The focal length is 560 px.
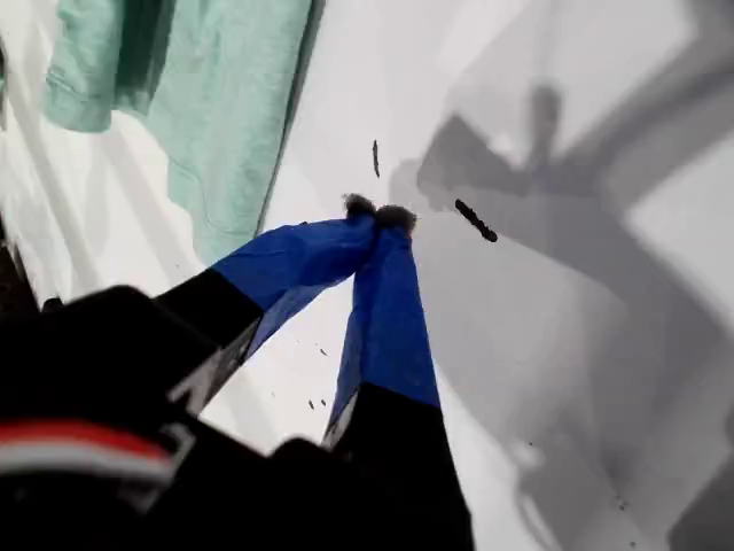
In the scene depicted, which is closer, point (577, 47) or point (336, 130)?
point (577, 47)

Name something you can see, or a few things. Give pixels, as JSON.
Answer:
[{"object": "shirt", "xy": [219, 103]}]

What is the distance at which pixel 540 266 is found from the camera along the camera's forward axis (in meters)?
0.17

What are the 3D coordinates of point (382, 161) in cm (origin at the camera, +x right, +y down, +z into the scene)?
(0.7, -4.1, 20.2)

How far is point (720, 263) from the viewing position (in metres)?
0.13

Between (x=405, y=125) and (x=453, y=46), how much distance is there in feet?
0.10

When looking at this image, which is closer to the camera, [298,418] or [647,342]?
[647,342]

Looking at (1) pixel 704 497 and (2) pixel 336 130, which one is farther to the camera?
(2) pixel 336 130

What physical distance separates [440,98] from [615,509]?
0.13m

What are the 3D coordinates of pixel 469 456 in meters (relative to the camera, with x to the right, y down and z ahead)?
(0.039, 0.066, 0.207)

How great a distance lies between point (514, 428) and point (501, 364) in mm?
23

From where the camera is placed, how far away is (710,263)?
0.13m

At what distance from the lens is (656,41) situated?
12.9cm

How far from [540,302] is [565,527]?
7.5 centimetres

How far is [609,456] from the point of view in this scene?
0.539 ft

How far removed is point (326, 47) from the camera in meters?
0.21

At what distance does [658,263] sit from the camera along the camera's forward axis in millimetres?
141

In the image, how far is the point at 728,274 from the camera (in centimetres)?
13.0
